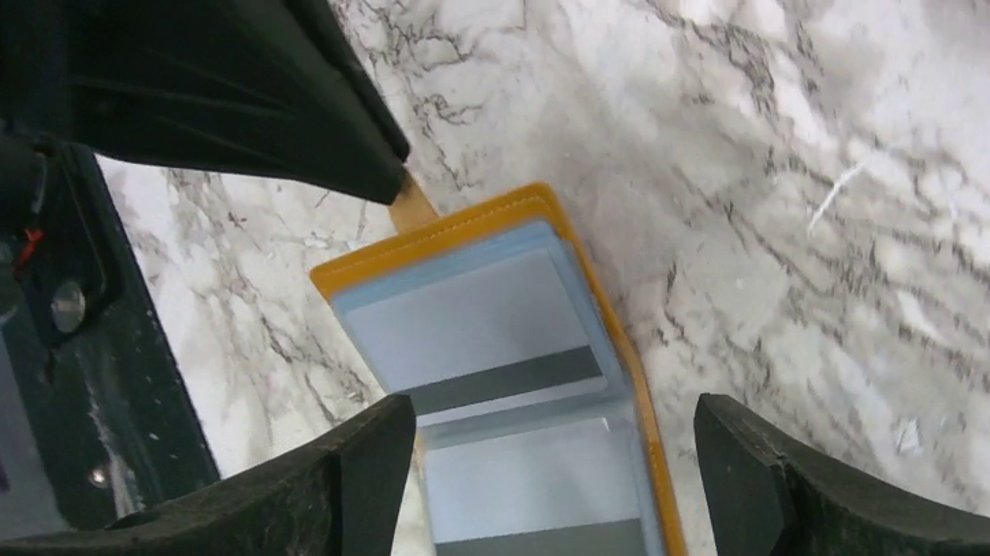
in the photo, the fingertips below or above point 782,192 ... below
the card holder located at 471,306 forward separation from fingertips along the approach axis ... 5.3 cm
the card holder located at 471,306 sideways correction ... left by 3.0 cm
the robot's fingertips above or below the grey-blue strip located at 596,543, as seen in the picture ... above
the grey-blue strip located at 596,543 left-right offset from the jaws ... right by 1.2 cm
